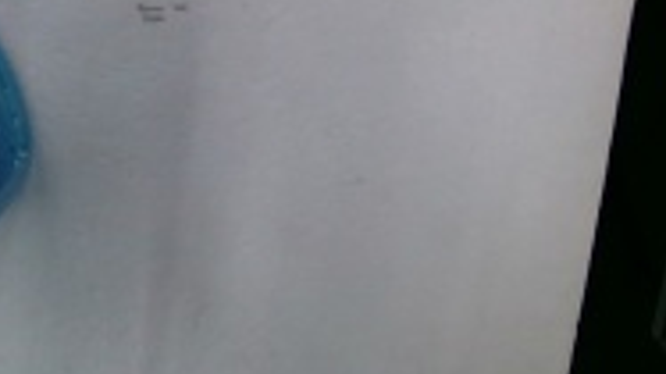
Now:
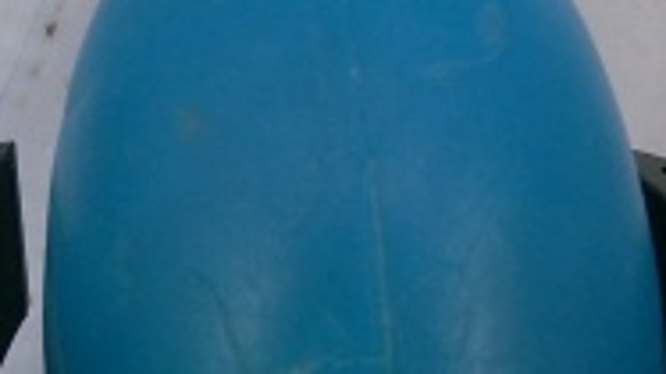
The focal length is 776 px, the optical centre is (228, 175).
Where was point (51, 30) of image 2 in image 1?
out of view
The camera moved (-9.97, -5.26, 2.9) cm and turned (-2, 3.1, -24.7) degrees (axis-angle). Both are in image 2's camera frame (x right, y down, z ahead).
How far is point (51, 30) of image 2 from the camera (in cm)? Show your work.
Match in image 1: out of view, so can't triangulate
Depth: about 21.7 cm
